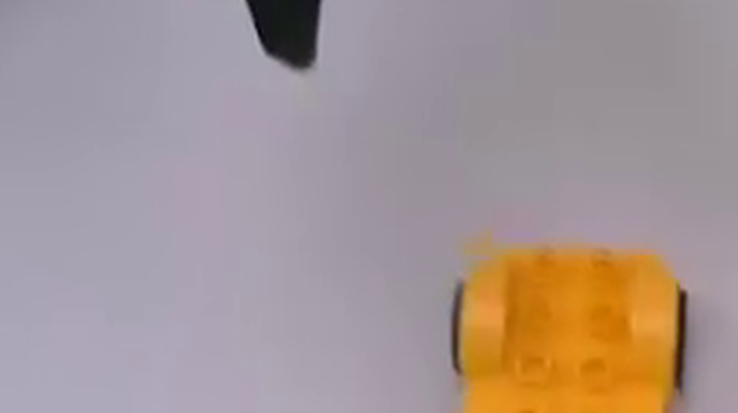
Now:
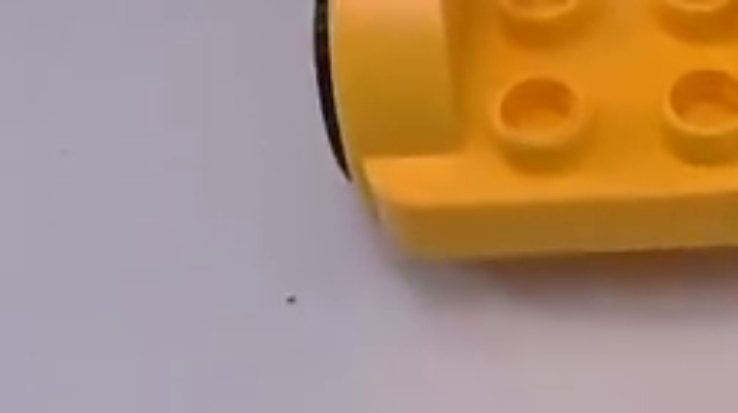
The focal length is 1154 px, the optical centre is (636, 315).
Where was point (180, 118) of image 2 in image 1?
out of view
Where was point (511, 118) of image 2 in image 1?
out of view
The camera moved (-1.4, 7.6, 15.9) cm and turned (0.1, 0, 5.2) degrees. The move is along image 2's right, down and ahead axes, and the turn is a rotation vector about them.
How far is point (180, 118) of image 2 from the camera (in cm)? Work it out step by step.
Match in image 1: out of view, so can't triangulate
Depth ≈ 14.2 cm
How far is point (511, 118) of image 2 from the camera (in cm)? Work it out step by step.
Match in image 1: out of view, so can't triangulate
Depth ≈ 11.2 cm
